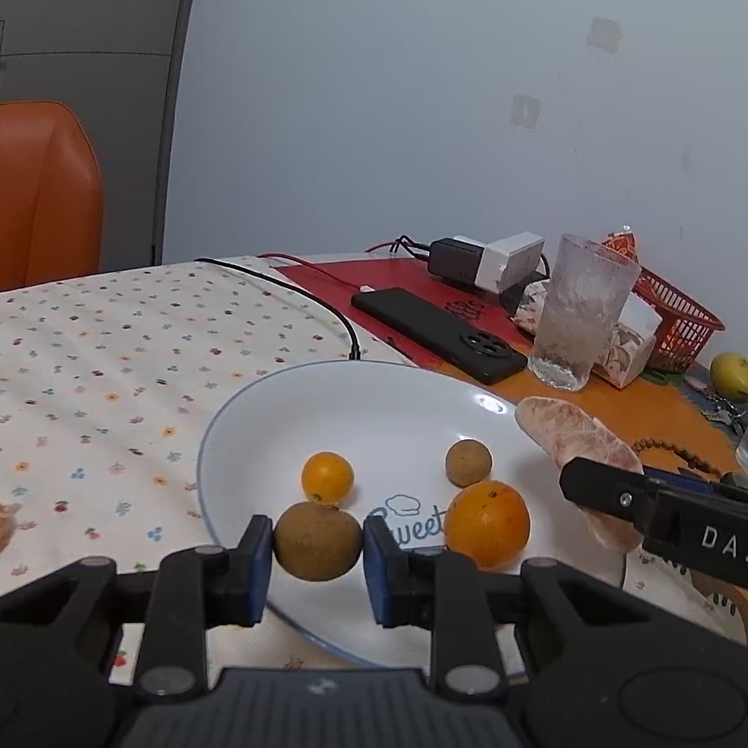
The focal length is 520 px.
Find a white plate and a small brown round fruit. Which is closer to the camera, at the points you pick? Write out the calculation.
White plate: pixel (391, 419), depth ≈ 29.9 cm
Small brown round fruit: pixel (317, 542), depth ≈ 14.1 cm
Depths: 14.1 < 29.9
Closer: small brown round fruit
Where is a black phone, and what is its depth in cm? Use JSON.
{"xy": [449, 337], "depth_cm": 44.2}
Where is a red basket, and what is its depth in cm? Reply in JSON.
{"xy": [686, 327], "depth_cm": 47.8}
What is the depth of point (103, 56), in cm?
131.7
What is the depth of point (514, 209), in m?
0.786
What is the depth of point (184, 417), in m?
0.295
